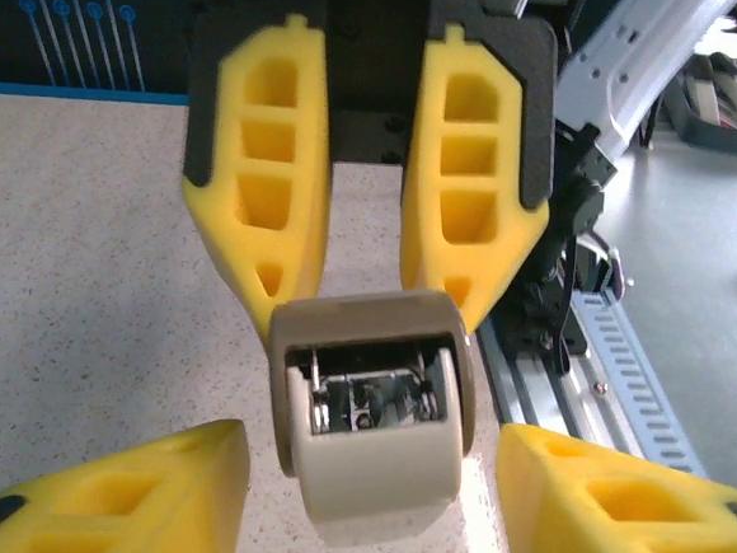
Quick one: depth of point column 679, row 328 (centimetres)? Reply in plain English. Along the camera's viewing axis, point column 679, row 328 is 43.7 centimetres out.
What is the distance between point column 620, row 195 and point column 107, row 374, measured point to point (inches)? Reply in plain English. distance from point column 620, row 195 to point column 107, row 374 is roughly 21.8 inches
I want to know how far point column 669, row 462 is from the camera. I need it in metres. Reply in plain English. The range from the camera to point column 669, row 462 is 0.343 metres.
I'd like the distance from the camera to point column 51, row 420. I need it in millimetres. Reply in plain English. In this image, the depth of point column 51, row 420 is roughly 316 millimetres.
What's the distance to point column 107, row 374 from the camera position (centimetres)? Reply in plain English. Point column 107, row 374 has a depth from the camera of 34.3 centimetres.
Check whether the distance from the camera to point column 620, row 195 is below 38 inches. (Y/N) Y
